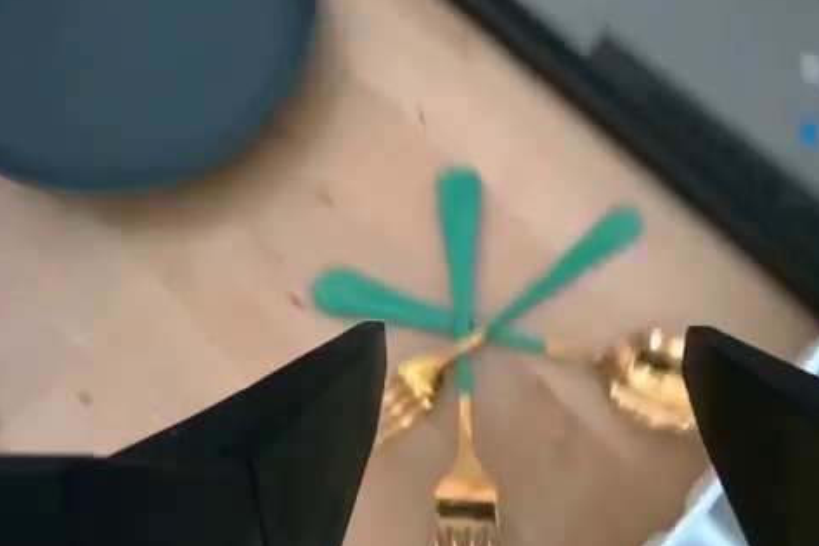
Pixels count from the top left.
<question>Which way and how far, horizontally and vertically, to line the fingers up with the fork at x=414, y=383?</question>
<answer>About 4.1 centimeters to the left and 8.6 centimeters down.</answer>
<question>Is the spoon at x=638, y=366 still farther away than 30 centimeters along the line the tool tip is pointing? Answer yes or no.</question>
<answer>No.</answer>
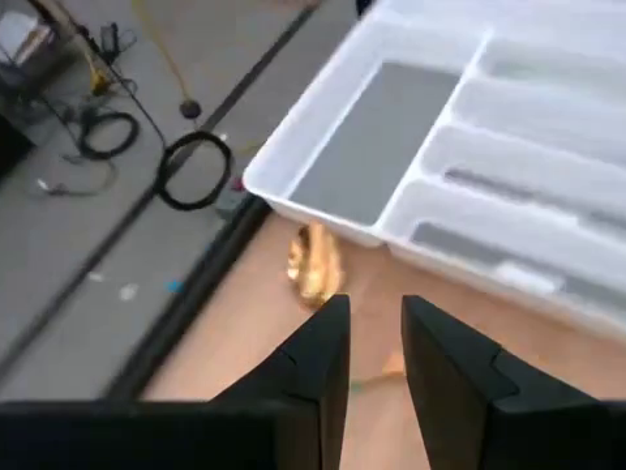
<question>Which way and how far, horizontally and vertically, to line the fingers up with the white plastic compartmented tray at x=480, y=148?</question>
<answer>About 9.2 centimeters to the right and 1.1 centimeters up.</answer>
<question>Is the white plastic compartmented tray at x=480, y=148 still farther away than 11 centimeters along the line the tool tip is pointing? Answer yes or no.</question>
<answer>Yes.</answer>
